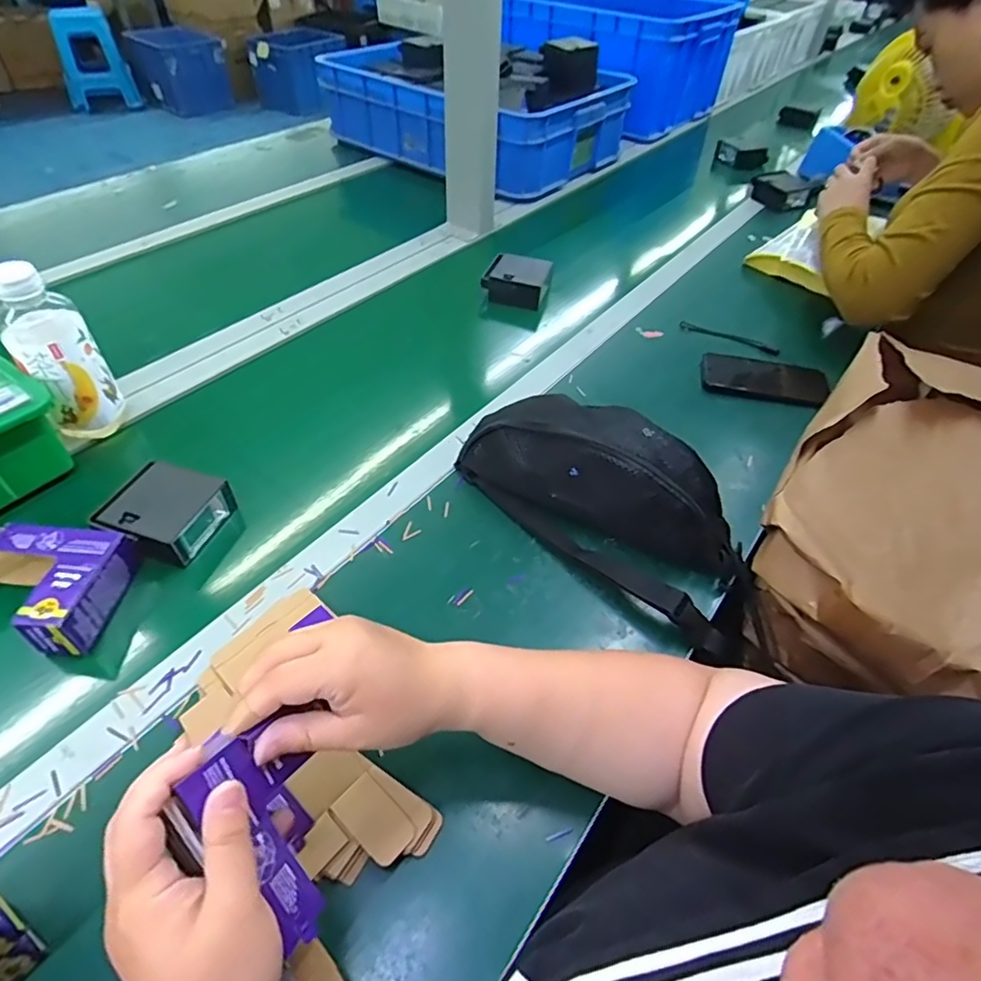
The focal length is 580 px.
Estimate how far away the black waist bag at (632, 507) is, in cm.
55.7
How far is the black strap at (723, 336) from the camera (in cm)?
82.7
